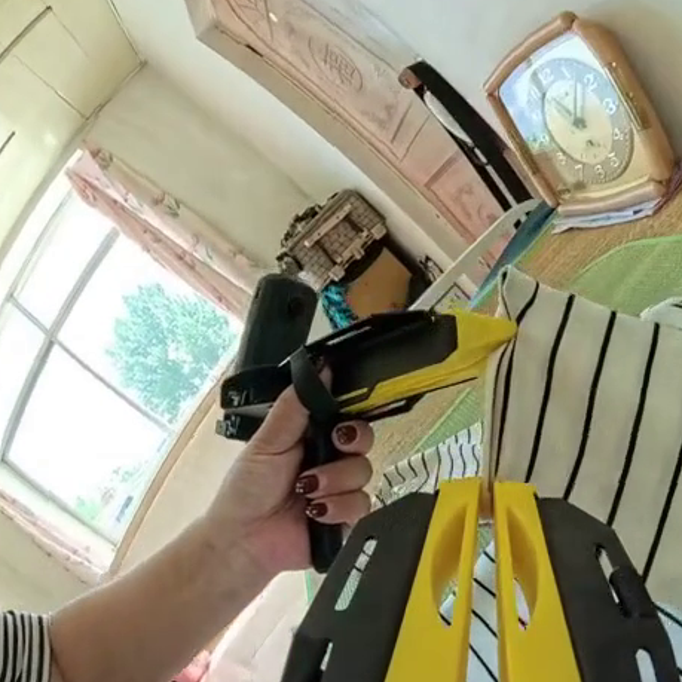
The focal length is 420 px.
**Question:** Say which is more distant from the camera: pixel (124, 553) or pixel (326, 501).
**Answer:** Pixel (124, 553).

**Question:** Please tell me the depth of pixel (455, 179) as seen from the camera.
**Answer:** 1.70 m.

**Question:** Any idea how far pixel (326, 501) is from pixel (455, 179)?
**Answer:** 1.73 m.

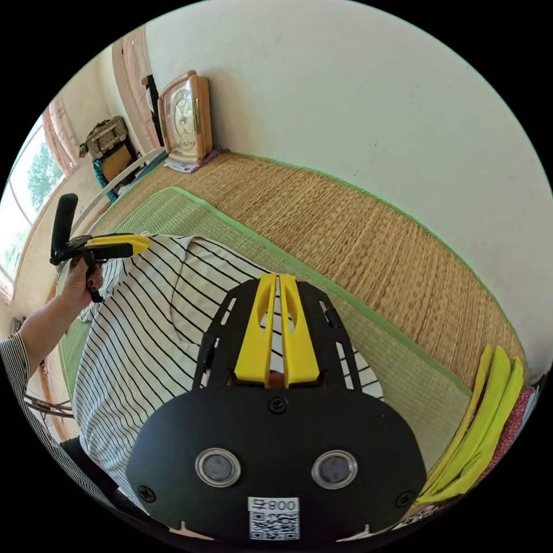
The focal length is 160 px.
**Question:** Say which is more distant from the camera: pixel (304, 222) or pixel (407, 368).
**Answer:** Pixel (304, 222).

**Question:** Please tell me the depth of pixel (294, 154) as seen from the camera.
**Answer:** 0.37 m.

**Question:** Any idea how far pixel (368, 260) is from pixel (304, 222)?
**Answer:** 0.14 m.

